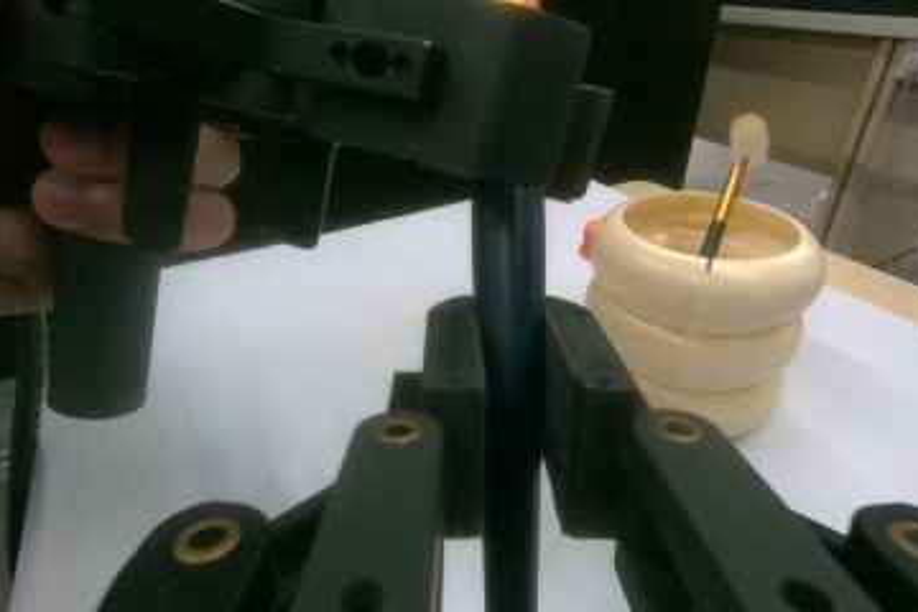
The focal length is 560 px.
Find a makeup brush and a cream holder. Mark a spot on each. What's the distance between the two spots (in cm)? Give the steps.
Makeup brush: at (748, 133), depth ≈ 27.2 cm
Cream holder: at (702, 327), depth ≈ 23.3 cm
Difference in the image plane ≈ 10.3 cm
Depth difference = 27.2 − 23.3 = 3.9 cm
Total distance = √(difference in the image plane² + depth difference²) = √(10.3² + 3.9²) = 11.0 cm
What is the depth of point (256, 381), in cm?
32.3
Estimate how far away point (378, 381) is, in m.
0.320
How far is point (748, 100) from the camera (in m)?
1.513
